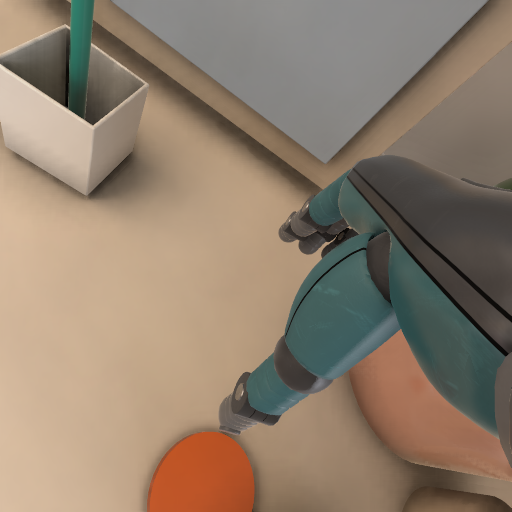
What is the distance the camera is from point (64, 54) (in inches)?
10.22

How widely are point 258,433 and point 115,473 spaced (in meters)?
0.109

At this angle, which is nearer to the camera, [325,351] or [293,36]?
[325,351]

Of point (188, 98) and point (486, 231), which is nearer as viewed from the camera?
point (486, 231)

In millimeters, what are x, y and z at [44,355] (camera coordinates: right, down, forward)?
(-144, 68, 222)

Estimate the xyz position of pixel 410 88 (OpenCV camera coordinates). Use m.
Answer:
(0.140, -0.152, 0.294)

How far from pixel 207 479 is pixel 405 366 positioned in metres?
0.180

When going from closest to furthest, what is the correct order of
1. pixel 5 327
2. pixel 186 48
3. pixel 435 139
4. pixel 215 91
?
pixel 5 327 < pixel 186 48 < pixel 215 91 < pixel 435 139

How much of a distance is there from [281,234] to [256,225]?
153 mm

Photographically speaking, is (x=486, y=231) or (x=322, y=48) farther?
(x=322, y=48)

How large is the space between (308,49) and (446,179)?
25.3 centimetres

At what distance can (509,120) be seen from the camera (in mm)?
677

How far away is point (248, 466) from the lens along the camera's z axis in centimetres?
24.6

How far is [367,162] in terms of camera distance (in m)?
0.120

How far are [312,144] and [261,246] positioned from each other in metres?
0.123

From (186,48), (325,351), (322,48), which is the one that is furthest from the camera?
(186,48)

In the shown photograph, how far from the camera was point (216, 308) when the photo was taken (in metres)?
0.298

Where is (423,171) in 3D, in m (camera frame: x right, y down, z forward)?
(0.050, -0.025, 0.098)

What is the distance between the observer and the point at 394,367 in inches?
11.28

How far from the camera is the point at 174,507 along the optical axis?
0.214 meters

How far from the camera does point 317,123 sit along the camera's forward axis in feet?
1.087

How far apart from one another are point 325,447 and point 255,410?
0.208 m

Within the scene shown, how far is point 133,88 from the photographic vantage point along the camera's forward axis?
0.264 m
